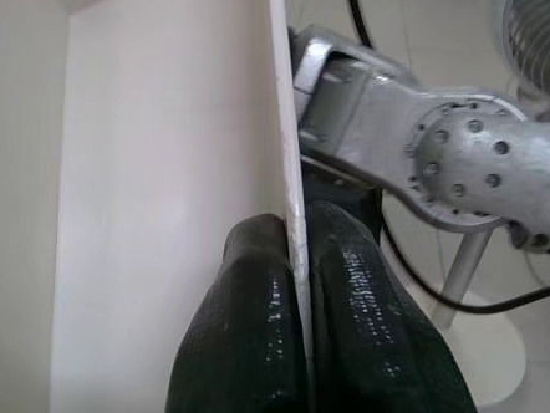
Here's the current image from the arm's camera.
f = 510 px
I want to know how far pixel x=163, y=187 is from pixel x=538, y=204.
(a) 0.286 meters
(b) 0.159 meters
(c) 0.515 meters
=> b
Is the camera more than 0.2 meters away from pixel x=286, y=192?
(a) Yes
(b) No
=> b
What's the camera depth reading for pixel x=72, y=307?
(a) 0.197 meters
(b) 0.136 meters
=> b
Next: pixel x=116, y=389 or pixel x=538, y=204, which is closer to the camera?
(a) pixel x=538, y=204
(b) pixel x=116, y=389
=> b
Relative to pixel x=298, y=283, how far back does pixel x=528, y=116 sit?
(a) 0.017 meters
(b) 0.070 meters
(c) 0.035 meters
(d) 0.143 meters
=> d
